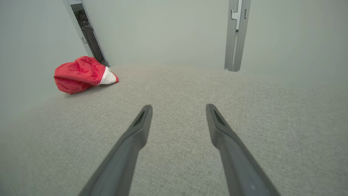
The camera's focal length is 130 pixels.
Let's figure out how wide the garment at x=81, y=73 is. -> The true width of the garment at x=81, y=73 is 10.2 cm.
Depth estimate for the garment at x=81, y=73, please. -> Measured from the camera, the garment at x=81, y=73 is 36.9 cm away.
